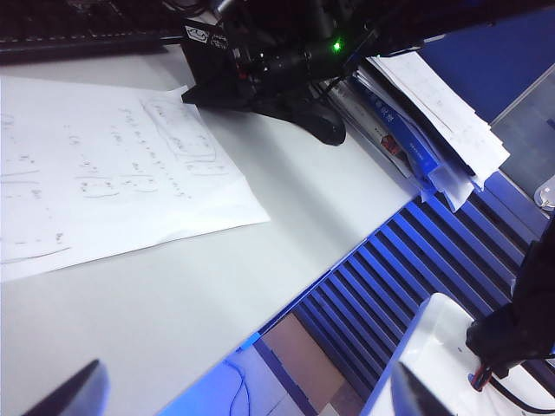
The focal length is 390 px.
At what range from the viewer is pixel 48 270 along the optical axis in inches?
10.46

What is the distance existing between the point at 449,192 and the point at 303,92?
31.1 cm

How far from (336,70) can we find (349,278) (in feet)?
2.77

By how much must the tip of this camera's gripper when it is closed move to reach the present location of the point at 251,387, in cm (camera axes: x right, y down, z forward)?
(-8.1, 45.4, 99.2)

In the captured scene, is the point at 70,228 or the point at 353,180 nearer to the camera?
the point at 70,228

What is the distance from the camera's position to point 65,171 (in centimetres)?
32.5

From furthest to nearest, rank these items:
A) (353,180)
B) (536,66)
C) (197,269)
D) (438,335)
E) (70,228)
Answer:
(536,66)
(353,180)
(438,335)
(197,269)
(70,228)

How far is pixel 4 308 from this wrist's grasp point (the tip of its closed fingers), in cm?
21.4

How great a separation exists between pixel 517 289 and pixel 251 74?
0.37 m

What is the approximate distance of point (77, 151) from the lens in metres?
0.34

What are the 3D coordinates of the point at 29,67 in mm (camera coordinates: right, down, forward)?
(-246, -137, 380)

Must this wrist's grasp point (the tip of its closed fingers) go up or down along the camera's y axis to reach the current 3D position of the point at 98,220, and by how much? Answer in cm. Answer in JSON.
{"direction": "up", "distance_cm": 2.9}

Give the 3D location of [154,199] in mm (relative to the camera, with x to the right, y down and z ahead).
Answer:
(-118, -8, 357)

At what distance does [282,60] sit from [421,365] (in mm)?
361

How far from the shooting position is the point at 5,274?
9.84 inches

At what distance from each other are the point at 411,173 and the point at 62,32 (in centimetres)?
56.4

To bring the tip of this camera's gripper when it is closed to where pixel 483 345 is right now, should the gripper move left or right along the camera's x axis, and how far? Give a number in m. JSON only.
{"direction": "right", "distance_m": 0.230}

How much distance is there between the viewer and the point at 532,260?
393 mm

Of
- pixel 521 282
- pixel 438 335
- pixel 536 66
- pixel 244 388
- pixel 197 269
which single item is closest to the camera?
pixel 197 269

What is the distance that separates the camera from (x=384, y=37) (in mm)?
406

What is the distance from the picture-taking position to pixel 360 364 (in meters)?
1.24

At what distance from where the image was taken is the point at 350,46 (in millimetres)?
424

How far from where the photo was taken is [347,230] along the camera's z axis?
19.59 inches

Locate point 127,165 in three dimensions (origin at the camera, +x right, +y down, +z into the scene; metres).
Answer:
(-0.146, -0.041, 0.367)

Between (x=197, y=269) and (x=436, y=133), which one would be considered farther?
(x=436, y=133)

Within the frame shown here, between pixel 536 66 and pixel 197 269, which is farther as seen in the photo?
pixel 536 66

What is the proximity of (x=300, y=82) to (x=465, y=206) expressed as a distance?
2.149ft
